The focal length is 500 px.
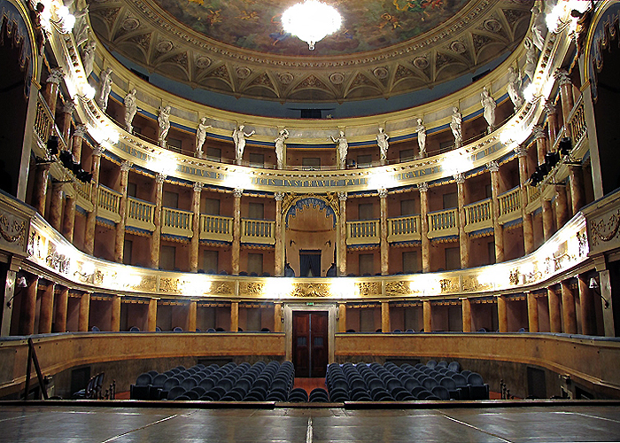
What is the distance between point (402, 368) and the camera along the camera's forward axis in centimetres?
1650

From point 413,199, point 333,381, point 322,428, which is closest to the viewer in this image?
point 322,428

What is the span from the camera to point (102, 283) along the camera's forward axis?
21328 mm

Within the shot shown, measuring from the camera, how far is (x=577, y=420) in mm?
5215

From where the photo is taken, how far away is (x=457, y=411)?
20.2 feet

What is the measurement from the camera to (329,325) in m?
27.2

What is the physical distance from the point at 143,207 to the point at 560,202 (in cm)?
1859

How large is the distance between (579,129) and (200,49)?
19.9 m

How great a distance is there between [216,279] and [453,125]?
14660 millimetres

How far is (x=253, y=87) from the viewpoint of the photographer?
3016 cm

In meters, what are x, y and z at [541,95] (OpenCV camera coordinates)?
(8.20, -4.47, 17.78)

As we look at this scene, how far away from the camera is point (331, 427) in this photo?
5.05 meters

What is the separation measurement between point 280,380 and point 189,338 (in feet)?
43.9

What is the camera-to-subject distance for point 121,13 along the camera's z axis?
2358 centimetres

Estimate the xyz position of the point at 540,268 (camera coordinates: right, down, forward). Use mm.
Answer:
(8558, 1725, 18625)

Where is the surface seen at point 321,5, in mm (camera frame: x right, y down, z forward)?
(445, -8671, 20188)

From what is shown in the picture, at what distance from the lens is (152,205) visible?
25.4 metres

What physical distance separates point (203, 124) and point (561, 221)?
61.3 ft

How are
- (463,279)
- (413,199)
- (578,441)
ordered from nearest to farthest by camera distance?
(578,441) → (463,279) → (413,199)

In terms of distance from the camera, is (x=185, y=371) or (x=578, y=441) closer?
(x=578, y=441)

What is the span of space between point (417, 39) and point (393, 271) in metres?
12.7

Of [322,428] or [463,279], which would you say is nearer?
[322,428]

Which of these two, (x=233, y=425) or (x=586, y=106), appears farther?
(x=586, y=106)
